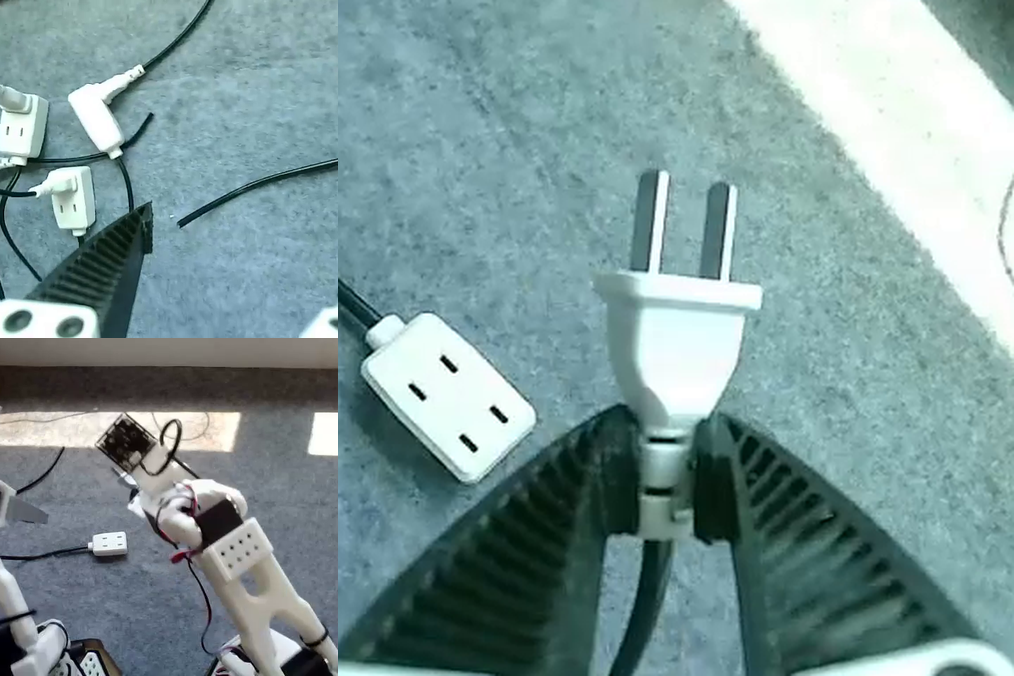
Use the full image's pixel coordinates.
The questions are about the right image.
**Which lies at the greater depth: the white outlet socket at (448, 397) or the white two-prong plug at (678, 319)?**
the white outlet socket

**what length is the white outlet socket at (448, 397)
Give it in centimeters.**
approx. 5.8 centimeters

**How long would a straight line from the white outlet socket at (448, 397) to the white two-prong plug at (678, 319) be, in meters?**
approx. 0.138 meters

